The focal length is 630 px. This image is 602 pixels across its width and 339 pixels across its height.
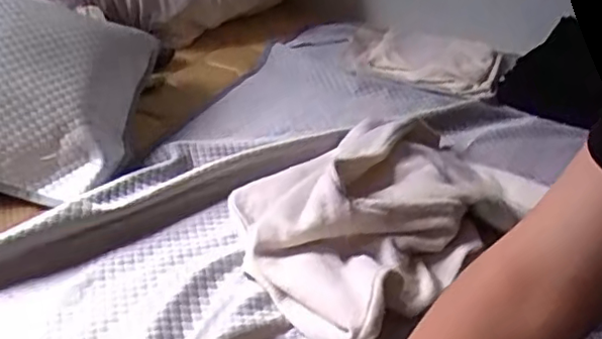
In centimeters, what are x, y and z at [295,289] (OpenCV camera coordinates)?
(-0.6, 13.7, 72.6)

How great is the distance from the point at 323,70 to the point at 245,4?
0.337 m

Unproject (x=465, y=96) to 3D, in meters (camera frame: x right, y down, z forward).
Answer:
(0.326, -0.146, 1.258)

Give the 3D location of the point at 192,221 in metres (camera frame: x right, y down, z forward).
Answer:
(-0.152, 0.073, 0.887)

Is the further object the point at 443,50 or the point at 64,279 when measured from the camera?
the point at 443,50

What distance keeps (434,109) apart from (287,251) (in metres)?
0.545

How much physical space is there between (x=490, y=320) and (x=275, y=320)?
33.4cm

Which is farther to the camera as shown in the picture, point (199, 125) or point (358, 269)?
point (199, 125)

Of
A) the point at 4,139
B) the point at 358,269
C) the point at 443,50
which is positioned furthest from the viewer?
the point at 443,50

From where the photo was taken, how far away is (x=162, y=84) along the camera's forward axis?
4.151 feet

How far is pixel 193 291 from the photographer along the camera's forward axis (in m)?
0.765

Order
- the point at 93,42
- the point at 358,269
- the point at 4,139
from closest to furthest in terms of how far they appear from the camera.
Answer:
1. the point at 358,269
2. the point at 4,139
3. the point at 93,42

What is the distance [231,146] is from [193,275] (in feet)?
1.056

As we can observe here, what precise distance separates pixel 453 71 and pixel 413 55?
91 millimetres

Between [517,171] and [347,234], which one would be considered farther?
[517,171]

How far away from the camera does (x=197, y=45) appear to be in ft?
4.587

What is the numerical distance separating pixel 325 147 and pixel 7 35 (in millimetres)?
510

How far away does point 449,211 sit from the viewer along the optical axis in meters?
0.799

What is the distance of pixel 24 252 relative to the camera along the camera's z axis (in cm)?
78.3

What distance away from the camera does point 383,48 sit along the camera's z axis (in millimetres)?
1384

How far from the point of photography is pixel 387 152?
89.2cm

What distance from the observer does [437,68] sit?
134.8 cm

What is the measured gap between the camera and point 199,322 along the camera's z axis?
2.408 ft
